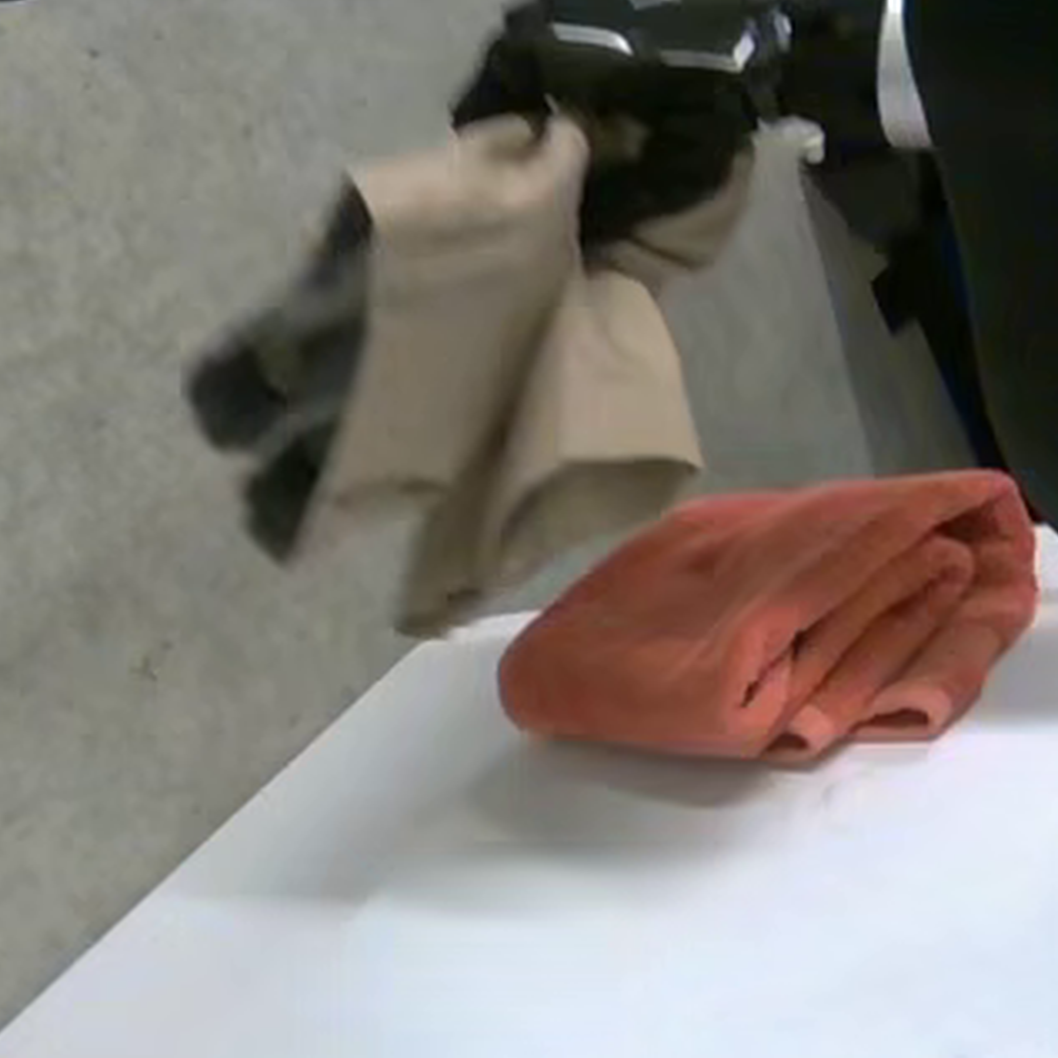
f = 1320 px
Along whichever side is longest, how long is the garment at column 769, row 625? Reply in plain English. Approximately 0.253 m.
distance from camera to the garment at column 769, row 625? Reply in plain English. Somewhere near 0.554 m.
